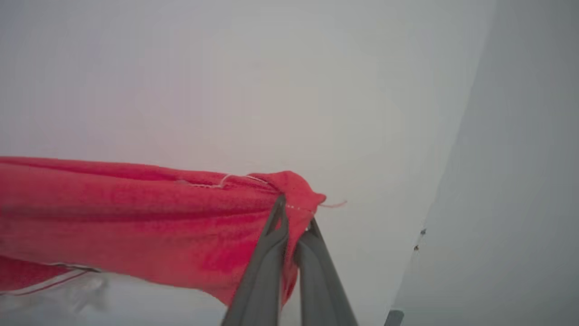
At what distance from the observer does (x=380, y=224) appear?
289mm

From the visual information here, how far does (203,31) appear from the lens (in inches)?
11.71

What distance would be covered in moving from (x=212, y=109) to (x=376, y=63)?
0.790 ft

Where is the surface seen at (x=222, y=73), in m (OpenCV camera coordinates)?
(-0.093, -0.148, 0.309)

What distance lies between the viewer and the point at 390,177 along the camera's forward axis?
10.50 inches

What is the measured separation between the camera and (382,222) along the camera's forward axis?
0.288 meters

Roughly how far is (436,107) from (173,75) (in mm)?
378

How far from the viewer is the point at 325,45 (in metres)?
0.305

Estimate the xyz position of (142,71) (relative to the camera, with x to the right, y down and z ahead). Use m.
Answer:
(-0.203, -0.149, 0.303)

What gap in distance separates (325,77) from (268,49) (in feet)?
0.290

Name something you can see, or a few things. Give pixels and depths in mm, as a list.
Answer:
- pale wall (226, 68): 308 mm

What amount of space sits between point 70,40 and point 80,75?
1.79 inches

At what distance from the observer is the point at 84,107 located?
1.016 ft

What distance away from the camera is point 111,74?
301 mm

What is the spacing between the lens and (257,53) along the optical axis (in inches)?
12.04
